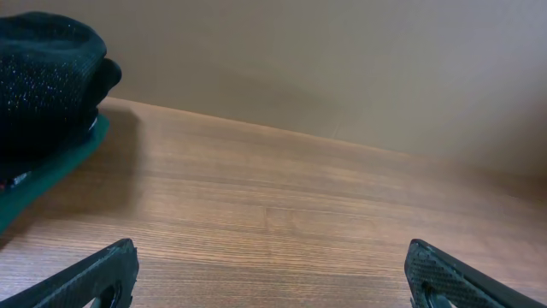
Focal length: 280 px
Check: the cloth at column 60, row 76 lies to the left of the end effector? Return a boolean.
True
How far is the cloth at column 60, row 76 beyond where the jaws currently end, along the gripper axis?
21.1 cm
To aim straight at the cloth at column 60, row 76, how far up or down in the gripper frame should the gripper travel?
Up by 2.1 cm
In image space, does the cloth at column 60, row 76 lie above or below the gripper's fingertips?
Above
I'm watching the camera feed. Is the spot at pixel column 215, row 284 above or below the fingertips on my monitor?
Below
